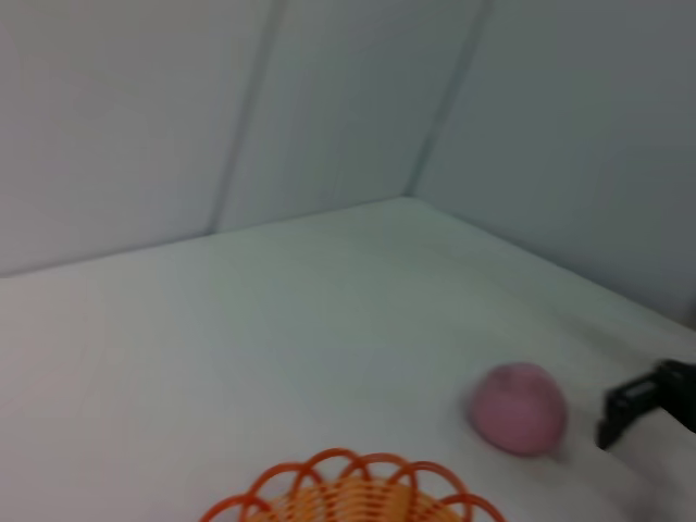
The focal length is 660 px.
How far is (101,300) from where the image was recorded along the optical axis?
44.5cm

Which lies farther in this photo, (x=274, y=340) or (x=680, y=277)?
(x=680, y=277)

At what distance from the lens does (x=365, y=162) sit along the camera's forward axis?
2.399ft

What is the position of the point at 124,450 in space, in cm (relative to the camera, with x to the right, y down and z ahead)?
(-10.7, 9.3, 33.2)

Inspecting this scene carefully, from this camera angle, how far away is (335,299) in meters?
0.545

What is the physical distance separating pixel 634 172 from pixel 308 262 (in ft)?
1.253

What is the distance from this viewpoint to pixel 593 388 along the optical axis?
0.531 meters

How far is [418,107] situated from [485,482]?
0.484m

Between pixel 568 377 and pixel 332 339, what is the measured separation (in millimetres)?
199

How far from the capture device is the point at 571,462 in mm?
429

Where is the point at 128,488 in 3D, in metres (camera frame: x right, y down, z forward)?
(-0.098, 0.105, 0.311)

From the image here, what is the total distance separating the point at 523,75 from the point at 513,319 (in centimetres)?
30.3

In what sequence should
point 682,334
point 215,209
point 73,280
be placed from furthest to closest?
point 682,334 → point 215,209 → point 73,280

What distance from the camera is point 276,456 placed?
14.09 inches

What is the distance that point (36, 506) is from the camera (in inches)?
11.36

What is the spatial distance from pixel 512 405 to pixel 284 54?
0.320m

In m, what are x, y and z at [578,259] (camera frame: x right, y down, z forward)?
(0.276, -0.006, 0.775)

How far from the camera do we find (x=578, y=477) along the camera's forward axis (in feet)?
1.363

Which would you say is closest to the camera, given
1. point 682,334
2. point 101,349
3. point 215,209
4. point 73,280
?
point 101,349

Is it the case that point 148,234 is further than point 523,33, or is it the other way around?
point 523,33

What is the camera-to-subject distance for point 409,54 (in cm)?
68.7

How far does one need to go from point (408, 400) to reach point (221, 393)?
12.6 centimetres

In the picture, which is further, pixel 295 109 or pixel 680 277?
pixel 680 277
